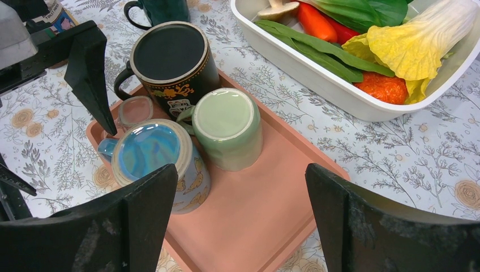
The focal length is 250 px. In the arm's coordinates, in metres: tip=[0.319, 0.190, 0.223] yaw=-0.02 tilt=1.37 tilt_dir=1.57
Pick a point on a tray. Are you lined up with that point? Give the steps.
Tray: at (242, 233)
Going straight down, the gripper lands at: (251, 223)
Gap right in the image ≈ -0.012 m
Gap up in the image ≈ -0.012 m
Image right, in the arm's axes = (cos(yaw), sin(yaw)) = (cos(-0.02), sin(-0.02)) = (1.000, -0.020)
Image up, in the arm's axes = (-sin(yaw), cos(yaw)) = (0.020, 1.000)
Move = gap right · image right + gap up · image up = -0.012 · (1.000, -0.020) + (-0.012) · (0.020, 1.000) = (-0.012, -0.012) m
Goal = tip + move = (0.319, 0.190) + (-0.012, -0.012) = (0.307, 0.178) m
Distance to move = √((-0.012)² + (-0.012)²) = 0.017 m
Lined up (within 0.02 m)? 0.017 < 0.02, so yes
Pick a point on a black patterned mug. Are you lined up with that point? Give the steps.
Black patterned mug: at (170, 63)
Going straight down, the gripper lands at: (251, 223)
Gap right in the image ≈ -0.092 m
Gap up in the image ≈ 0.168 m
Image right, in the arm's axes = (cos(yaw), sin(yaw)) = (cos(-0.02), sin(-0.02)) = (1.000, -0.020)
Image up, in the arm's axes = (-sin(yaw), cos(yaw)) = (0.020, 1.000)
Move = gap right · image right + gap up · image up = -0.092 · (1.000, -0.020) + 0.168 · (0.020, 1.000) = (-0.089, 0.170) m
Goal = tip + move = (0.319, 0.190) + (-0.089, 0.170) = (0.230, 0.360) m
Distance to move = √((-0.089)² + 0.170²) = 0.192 m
Lined up (within 0.02 m)? 0.192 ≥ 0.02, so no
